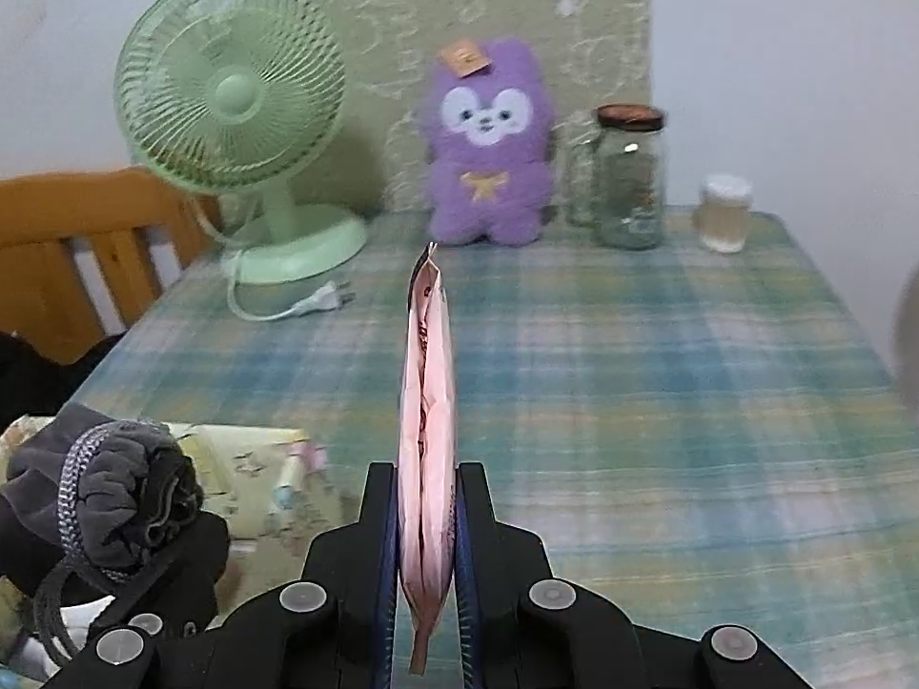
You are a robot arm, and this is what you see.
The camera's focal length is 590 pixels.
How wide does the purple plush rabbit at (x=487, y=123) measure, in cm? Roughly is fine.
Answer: I'd put it at 12 cm.
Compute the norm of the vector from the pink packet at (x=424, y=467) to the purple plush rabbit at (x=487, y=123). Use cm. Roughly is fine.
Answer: approx 52 cm
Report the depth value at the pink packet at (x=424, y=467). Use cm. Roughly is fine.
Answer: It's 11 cm away.
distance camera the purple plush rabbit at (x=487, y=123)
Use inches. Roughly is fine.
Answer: Maybe 22 in.
